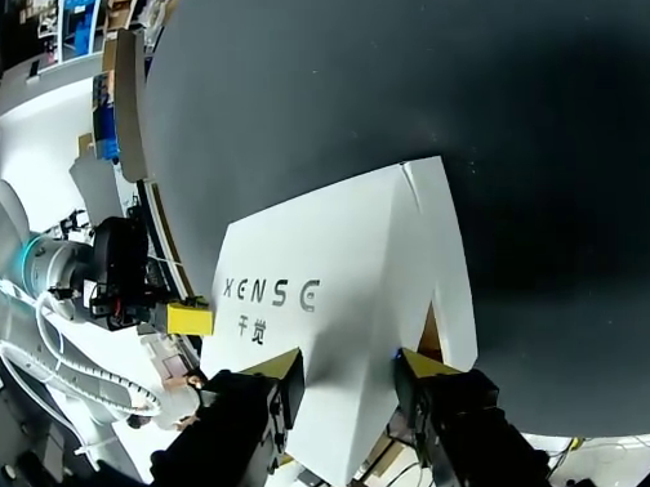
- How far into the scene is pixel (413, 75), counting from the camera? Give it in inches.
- 5.1 inches
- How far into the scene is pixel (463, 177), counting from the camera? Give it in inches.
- 5.2 inches
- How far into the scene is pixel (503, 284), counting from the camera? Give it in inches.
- 5.1 inches
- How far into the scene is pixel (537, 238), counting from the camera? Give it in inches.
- 4.3 inches
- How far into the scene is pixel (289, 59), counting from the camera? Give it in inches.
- 7.4 inches
